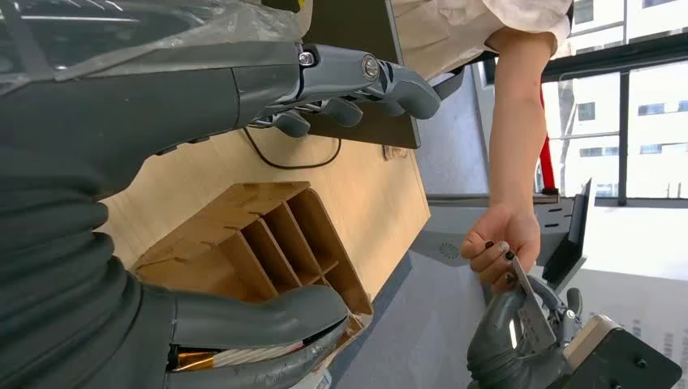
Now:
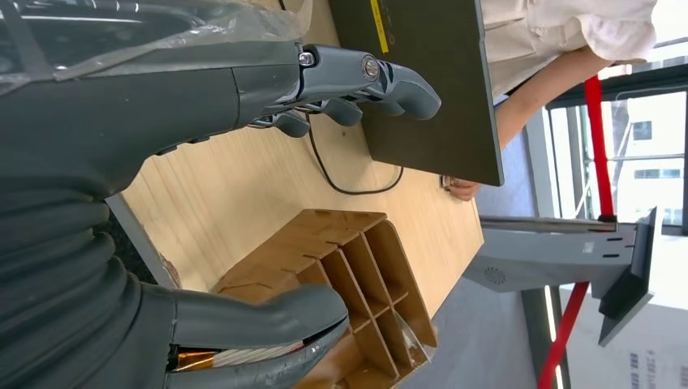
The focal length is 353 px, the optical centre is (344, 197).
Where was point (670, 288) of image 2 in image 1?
[608, 255]
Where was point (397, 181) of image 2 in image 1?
[335, 154]
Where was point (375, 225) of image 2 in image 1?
[298, 194]
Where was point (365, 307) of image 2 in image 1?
[293, 277]
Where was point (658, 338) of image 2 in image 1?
[598, 301]
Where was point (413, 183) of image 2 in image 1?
[352, 157]
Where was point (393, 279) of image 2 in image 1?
[321, 249]
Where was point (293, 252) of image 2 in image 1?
[215, 225]
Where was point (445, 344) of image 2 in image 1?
[407, 320]
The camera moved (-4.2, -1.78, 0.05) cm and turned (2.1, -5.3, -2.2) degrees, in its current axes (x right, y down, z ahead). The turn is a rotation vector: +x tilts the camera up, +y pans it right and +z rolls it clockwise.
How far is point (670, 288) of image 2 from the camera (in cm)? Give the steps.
Match in image 1: (608, 255)
Lens distortion: small
Corrected for the turn = (608, 255) rotated by (-2.1, 5.3, 2.2) degrees = (662, 285)
Disparity in x = 662 − 670 = -8 px, too small to triangulate
Estimated depth ≈ 196.1 cm
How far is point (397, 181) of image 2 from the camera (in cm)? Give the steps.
Match in image 1: (335, 154)
Lens distortion: small
Corrected for the turn = (335, 154) rotated by (-2.1, 5.3, 2.2) degrees = (369, 167)
Disparity in x = 369 − 397 = -28 px
Pixels from centre = 369 − 344 = 25 px
Depth = (focal length × move right − pixels from centre × move ahead) ÷ disparity = (353 × (-4.2) − 25 × 0.05) ÷ (-28) = (-1482.6 − 1.25) ÷ (-28) = -1483.85 ÷ (-28) = 53.0 cm
